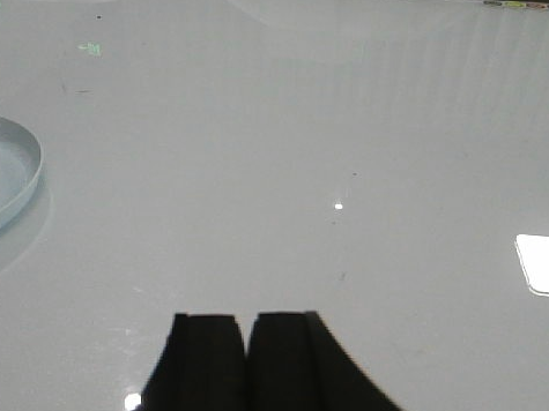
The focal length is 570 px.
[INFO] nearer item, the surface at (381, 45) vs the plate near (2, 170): The plate near (2, 170)
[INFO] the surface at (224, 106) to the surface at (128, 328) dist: 27.4 centimetres
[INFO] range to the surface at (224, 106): 52.4 centimetres
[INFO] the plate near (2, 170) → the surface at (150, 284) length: 17.6 centimetres
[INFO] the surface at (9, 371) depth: 27.6 centimetres
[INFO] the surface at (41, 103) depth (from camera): 51.2 centimetres
